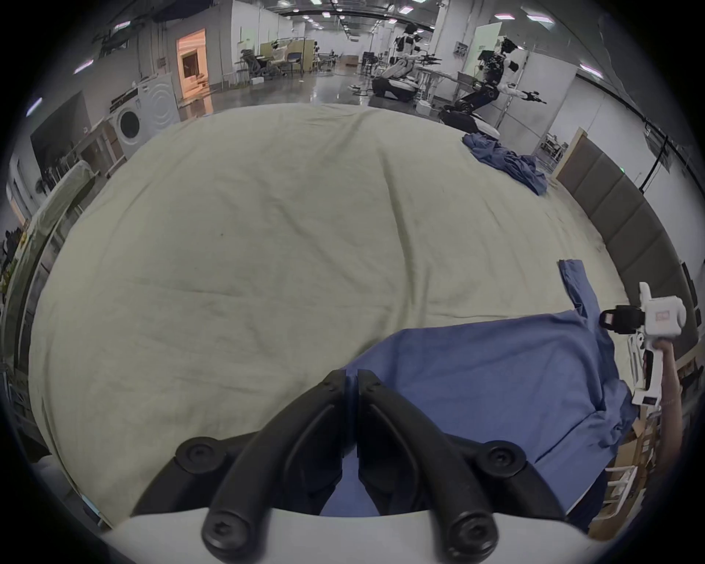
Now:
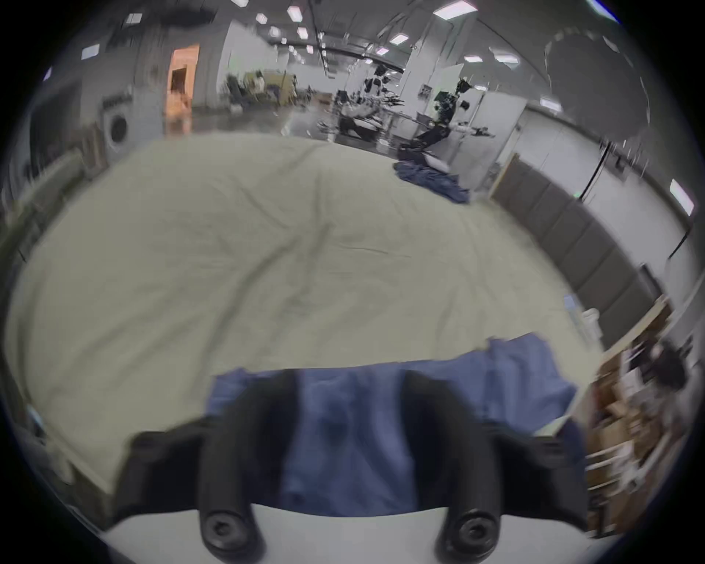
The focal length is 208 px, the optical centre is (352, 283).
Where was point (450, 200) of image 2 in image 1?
[532, 191]
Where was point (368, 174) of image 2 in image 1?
[436, 153]
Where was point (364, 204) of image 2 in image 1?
[450, 212]
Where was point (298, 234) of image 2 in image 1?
[366, 297]
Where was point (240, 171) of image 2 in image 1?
[259, 159]
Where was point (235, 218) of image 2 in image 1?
[252, 262]
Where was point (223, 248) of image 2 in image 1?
[239, 338]
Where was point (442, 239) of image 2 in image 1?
[545, 269]
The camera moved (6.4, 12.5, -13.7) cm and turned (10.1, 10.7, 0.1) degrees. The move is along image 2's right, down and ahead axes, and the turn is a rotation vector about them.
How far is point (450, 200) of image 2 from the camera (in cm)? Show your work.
In image 1: (532, 191)
Lens distortion: too large to triangulate
Depth by eye ≈ 68.2 cm
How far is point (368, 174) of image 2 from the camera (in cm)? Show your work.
In image 1: (436, 153)
Lens distortion: too large to triangulate
Depth by eye ≈ 62.4 cm
